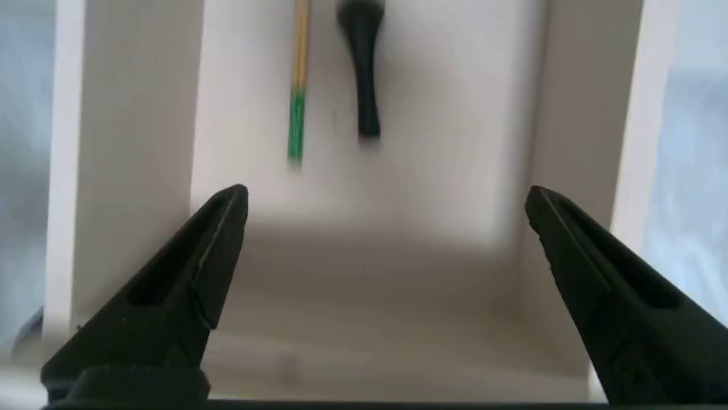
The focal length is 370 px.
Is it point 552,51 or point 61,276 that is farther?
point 552,51

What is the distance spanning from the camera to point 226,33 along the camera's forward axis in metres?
0.350

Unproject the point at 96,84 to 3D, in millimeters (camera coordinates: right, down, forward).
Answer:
(-167, -75, 229)

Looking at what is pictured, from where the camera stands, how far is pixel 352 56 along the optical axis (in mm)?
352

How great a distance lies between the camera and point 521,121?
352 millimetres

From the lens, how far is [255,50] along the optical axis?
1.162 ft

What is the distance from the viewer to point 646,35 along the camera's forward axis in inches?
8.45

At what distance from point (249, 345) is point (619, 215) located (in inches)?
10.34

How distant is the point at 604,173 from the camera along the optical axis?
23.5 centimetres

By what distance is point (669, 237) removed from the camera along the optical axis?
0.349m

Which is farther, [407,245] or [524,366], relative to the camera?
[407,245]

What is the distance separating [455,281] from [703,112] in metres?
0.271

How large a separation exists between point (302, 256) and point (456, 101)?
213 millimetres

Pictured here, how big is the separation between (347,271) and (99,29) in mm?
269

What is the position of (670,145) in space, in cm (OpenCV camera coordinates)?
(28.1, -5.4, 33.8)

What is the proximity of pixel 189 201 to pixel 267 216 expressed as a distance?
80 millimetres

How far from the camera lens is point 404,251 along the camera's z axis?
36.5cm

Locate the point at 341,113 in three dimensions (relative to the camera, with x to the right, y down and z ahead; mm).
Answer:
(-21, -88, 359)

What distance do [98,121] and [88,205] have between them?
0.054m

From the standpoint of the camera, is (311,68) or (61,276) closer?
(61,276)

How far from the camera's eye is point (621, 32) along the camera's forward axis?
231 millimetres
